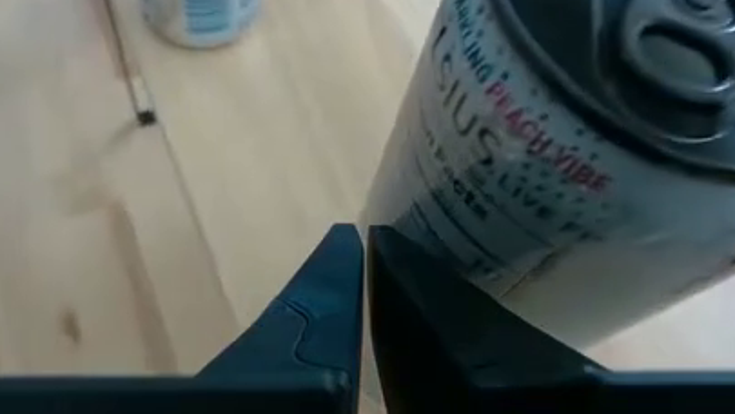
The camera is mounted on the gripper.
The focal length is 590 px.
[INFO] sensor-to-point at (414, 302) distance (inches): 3.0
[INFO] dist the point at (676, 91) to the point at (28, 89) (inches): 17.0
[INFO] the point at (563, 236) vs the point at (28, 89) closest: point at (563, 236)
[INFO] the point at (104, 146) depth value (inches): 15.1
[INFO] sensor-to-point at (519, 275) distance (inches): 3.9
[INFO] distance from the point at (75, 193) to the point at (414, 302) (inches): 13.7
